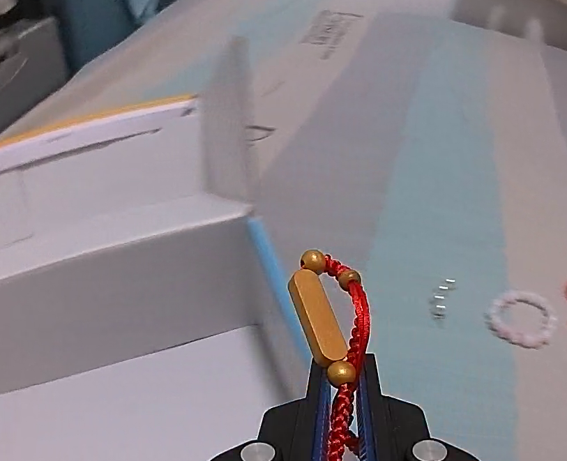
Tell me how far into the scene the spot at (348, 177) sits, measured from the camera. I need it in mm. Number only.
526

Which object lies further away from the lens, the open box at (80, 343) or the spot at (229, 14)?
spot at (229, 14)

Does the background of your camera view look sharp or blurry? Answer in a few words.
Somewhat blurry

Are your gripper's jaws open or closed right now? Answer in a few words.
Closed on a red bracelet

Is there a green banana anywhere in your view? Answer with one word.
No

How far off is the bed at (415, 176) from whoever took this picture? I need it in mm. Number only.
531

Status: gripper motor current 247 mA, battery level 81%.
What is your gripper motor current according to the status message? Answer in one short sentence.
My gripper motor current is 247 mA.

